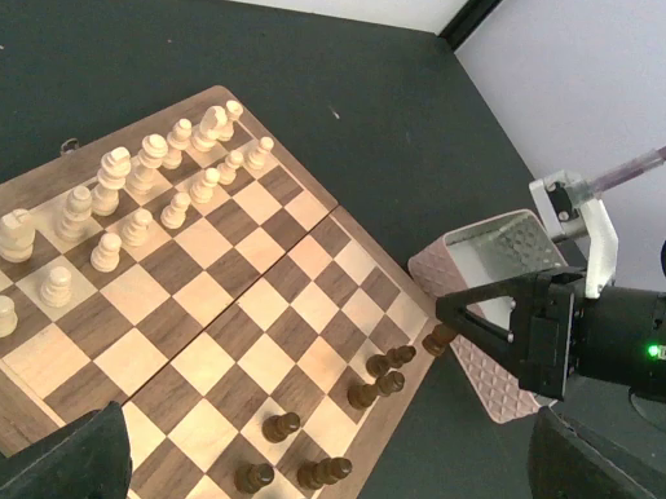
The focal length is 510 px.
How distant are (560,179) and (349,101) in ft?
1.035

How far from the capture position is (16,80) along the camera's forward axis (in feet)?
1.176

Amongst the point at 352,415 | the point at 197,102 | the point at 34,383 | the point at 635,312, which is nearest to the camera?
the point at 34,383

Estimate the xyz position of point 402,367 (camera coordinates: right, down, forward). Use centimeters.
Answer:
(5.3, 9.0, 38.5)

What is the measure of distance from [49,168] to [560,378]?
0.325 metres

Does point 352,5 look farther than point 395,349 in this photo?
Yes

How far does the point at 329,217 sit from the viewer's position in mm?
420

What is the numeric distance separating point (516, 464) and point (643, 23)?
556mm

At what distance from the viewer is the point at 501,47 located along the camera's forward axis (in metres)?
0.775

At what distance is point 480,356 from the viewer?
44.0cm

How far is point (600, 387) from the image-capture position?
1.830 ft

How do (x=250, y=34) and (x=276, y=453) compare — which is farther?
(x=250, y=34)

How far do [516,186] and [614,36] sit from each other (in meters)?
0.228

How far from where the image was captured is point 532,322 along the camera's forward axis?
28.2 centimetres

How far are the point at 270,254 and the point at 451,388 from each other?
0.199 meters

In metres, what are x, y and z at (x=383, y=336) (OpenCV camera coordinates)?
(0.039, 0.068, 0.391)

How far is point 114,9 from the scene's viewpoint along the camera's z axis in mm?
443

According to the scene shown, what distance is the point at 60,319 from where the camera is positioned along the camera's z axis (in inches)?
10.76

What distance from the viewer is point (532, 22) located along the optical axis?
2.413ft

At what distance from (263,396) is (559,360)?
17.4 centimetres

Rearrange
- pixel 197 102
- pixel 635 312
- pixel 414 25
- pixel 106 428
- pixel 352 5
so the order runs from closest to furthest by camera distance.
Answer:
pixel 106 428
pixel 635 312
pixel 197 102
pixel 352 5
pixel 414 25

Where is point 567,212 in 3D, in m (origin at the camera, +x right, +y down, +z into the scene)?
(0.135, -0.021, 0.293)

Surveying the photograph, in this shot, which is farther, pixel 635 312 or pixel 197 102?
pixel 197 102
